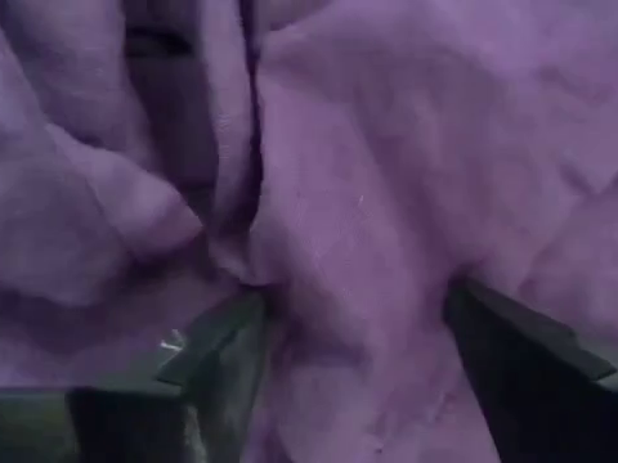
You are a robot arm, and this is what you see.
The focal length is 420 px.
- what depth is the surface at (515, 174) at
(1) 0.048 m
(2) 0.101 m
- 2
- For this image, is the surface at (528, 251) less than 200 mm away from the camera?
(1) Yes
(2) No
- 1
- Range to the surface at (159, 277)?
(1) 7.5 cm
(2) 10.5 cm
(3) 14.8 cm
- 2
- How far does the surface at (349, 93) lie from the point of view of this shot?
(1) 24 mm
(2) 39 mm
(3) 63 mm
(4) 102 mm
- 4
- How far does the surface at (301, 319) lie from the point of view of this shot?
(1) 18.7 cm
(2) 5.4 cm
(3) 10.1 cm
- 3
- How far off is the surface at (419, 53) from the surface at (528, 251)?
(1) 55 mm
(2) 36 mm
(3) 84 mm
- 1
